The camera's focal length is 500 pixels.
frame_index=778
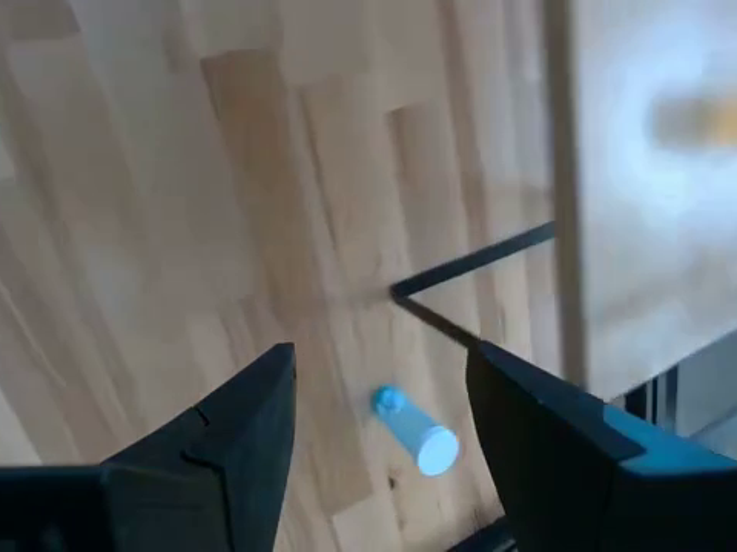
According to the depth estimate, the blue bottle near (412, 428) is 11.1 in from the camera.
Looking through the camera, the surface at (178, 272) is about 9.7 in away.
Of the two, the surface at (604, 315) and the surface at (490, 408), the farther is the surface at (604, 315).
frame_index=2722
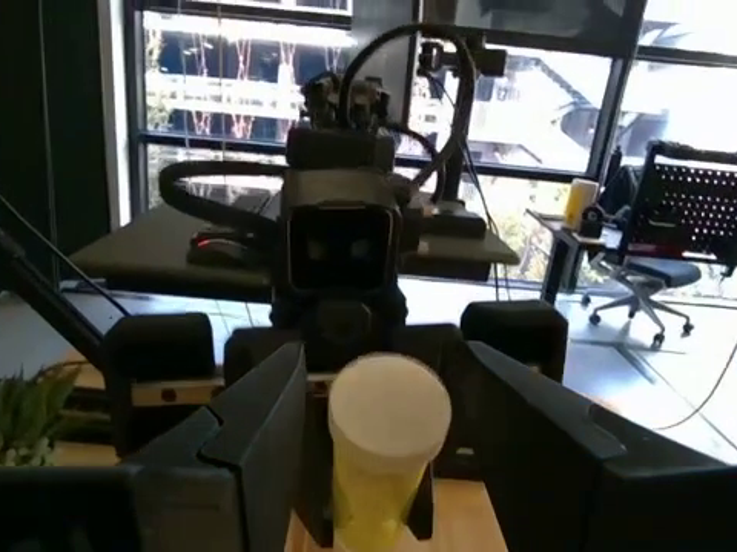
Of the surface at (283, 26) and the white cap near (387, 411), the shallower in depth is the white cap near (387, 411).
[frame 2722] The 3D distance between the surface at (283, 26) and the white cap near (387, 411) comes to 136.2 in.
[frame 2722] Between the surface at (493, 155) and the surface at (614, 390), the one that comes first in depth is the surface at (614, 390).
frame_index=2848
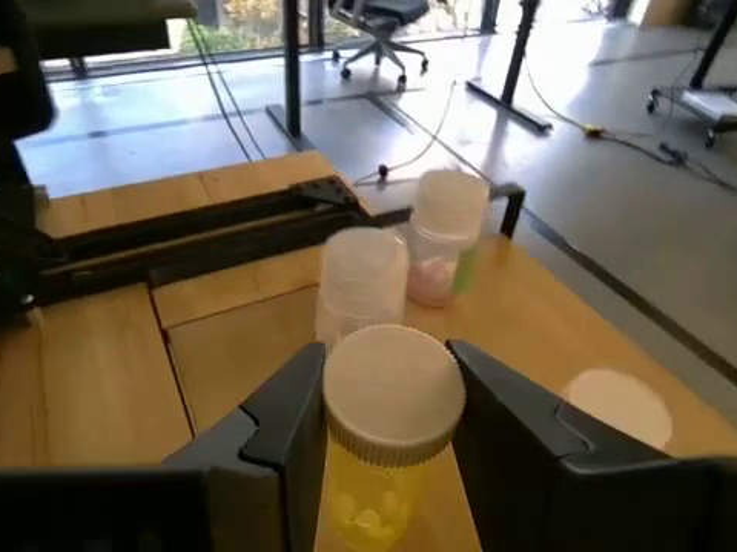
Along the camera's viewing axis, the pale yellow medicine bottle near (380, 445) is 3.2 in out.
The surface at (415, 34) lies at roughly 147.9 in from the camera.
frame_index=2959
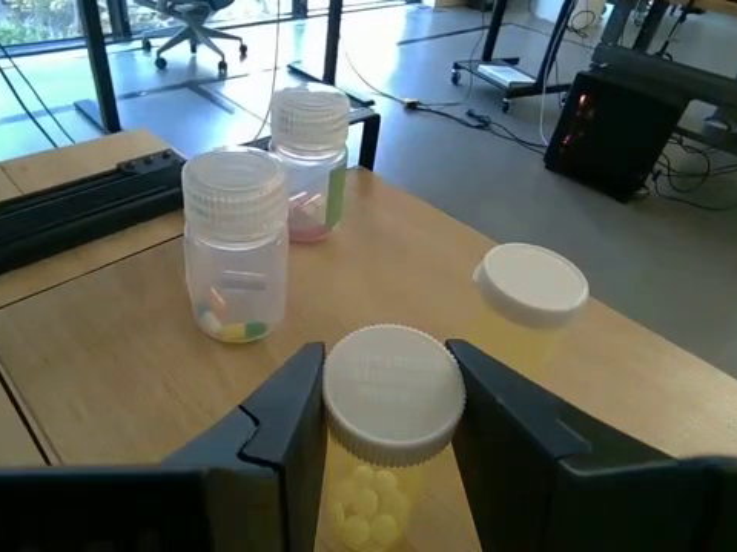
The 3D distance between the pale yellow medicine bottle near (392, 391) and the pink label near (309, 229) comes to 5.5 in.
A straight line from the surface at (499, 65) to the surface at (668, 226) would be 69.6 in long.
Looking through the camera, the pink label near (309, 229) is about 8.6 in away.
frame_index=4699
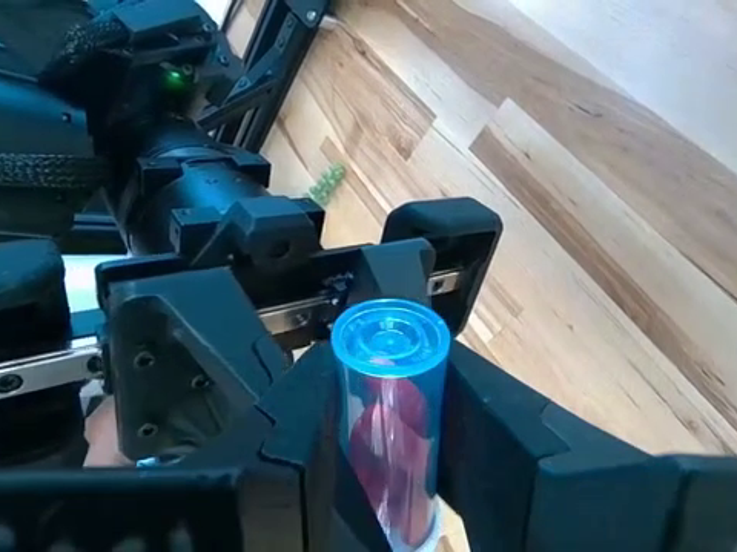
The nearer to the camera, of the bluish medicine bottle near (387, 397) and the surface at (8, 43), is the bluish medicine bottle near (387, 397).
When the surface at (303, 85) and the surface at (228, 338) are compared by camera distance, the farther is the surface at (303, 85).
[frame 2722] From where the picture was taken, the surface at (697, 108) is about 136.9 in away.
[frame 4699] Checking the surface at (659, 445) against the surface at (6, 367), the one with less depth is the surface at (6, 367).
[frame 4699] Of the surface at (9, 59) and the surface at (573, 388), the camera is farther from the surface at (573, 388).
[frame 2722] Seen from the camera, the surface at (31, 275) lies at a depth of 17.5 in.
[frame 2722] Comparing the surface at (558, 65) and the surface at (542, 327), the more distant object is the surface at (558, 65).
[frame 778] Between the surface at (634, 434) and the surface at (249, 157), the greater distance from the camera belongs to the surface at (249, 157).
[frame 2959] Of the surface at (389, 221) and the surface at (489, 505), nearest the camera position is the surface at (489, 505).
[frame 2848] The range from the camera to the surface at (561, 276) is 74.6 in.
